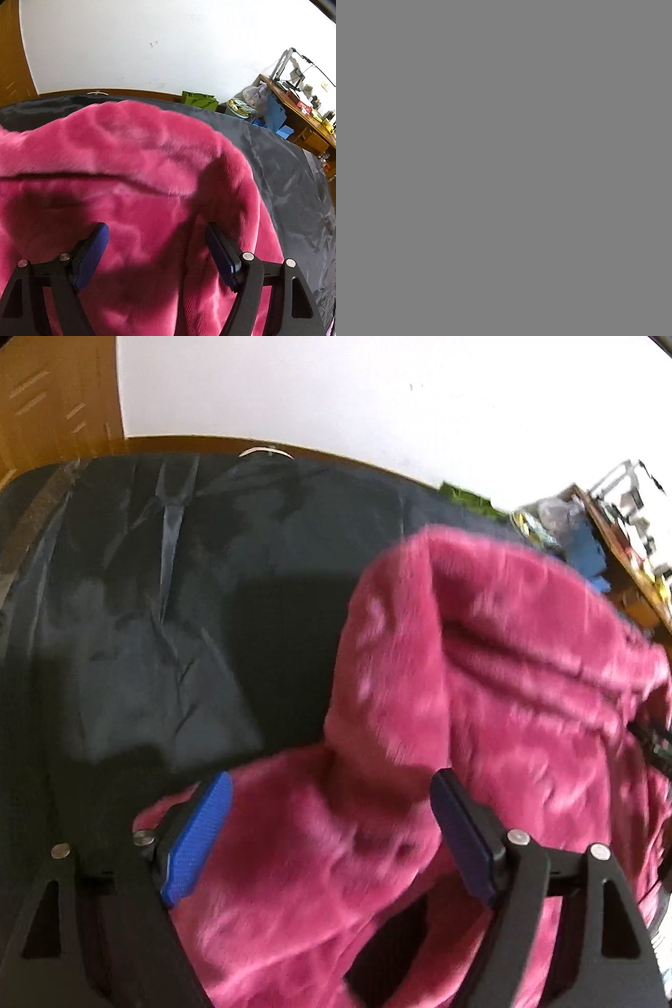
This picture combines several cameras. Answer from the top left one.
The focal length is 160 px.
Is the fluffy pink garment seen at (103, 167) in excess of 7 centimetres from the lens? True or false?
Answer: True.
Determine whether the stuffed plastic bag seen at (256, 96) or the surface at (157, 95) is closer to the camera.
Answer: The stuffed plastic bag seen at (256, 96).
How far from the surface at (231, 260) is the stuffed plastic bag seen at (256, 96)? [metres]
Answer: Approximately 1.410 metres.
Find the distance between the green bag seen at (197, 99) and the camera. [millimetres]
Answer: The camera is 1209 millimetres from the green bag seen at (197, 99).
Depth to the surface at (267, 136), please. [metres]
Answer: About 0.248 metres.
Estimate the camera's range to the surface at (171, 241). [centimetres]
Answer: Its depth is about 11.4 centimetres.
